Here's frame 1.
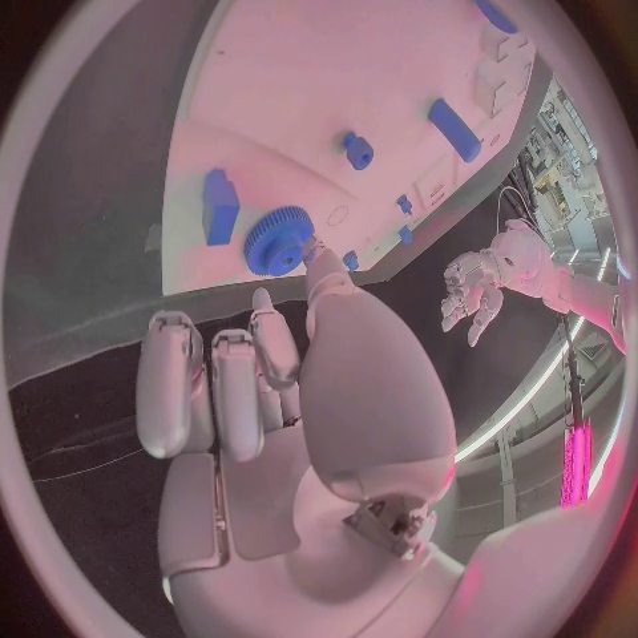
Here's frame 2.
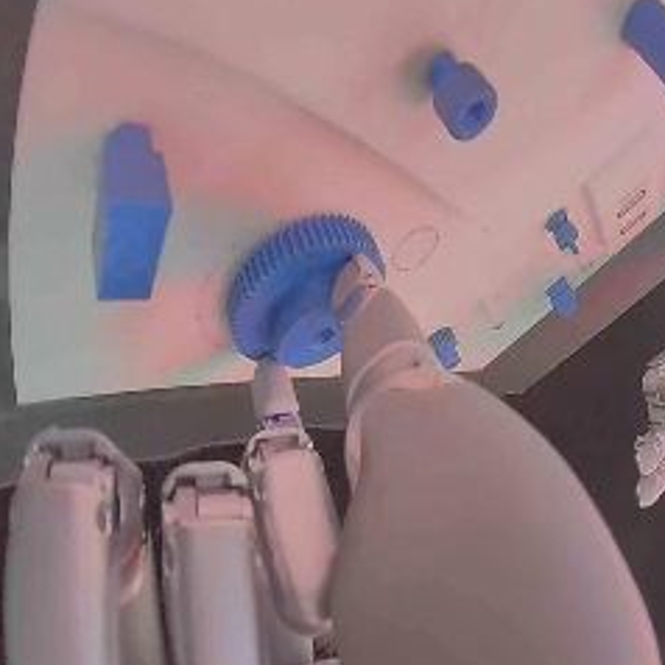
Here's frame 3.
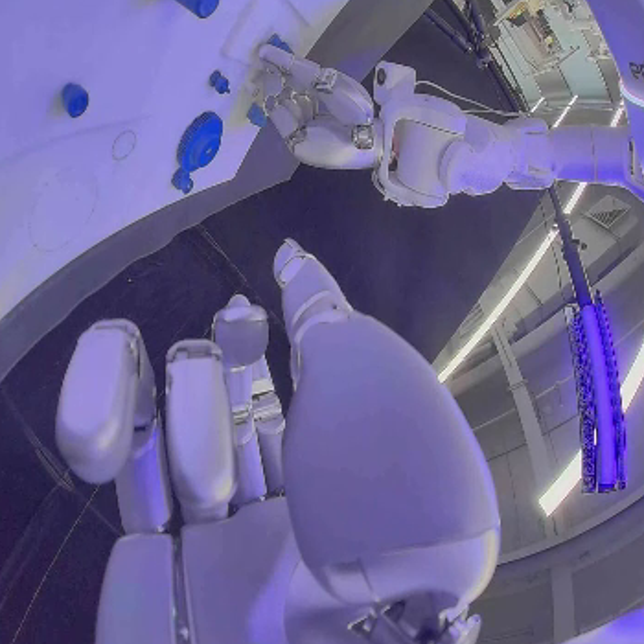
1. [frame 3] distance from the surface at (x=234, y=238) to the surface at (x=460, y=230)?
It comes to 114.3 cm.
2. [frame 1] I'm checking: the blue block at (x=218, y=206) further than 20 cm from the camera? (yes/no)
No
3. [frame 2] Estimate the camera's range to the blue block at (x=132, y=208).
Around 6.3 cm.
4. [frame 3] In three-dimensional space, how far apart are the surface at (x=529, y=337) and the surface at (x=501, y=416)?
Close to 84.7 cm.
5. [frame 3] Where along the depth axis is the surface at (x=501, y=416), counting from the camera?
About 232.3 cm from the camera.
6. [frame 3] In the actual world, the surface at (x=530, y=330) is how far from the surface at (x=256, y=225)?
roughly 321.7 cm
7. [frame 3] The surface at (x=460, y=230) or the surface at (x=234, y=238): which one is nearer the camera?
It's the surface at (x=234, y=238).
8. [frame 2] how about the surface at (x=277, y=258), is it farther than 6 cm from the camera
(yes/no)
Yes
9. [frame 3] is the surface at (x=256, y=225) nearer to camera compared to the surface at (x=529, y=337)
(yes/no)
Yes
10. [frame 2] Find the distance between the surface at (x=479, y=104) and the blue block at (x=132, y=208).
Estimated: 7.4 cm.
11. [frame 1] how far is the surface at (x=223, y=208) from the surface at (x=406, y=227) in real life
Looks like 31.4 cm.
